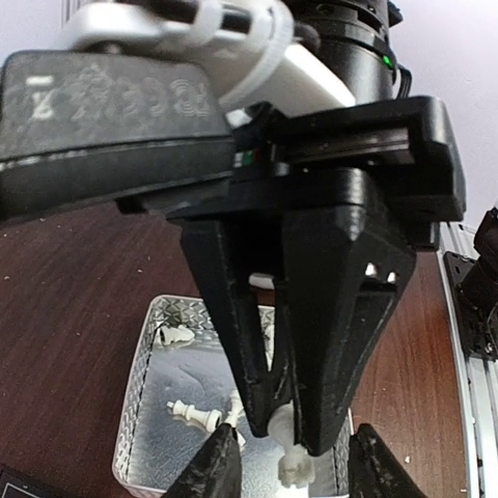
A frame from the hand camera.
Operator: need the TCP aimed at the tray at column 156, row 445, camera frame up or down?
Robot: Down.
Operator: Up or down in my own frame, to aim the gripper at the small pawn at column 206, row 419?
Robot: Down.
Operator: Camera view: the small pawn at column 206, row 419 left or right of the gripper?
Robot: Left.
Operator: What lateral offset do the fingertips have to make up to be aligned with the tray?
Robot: 11.2 cm to the left.
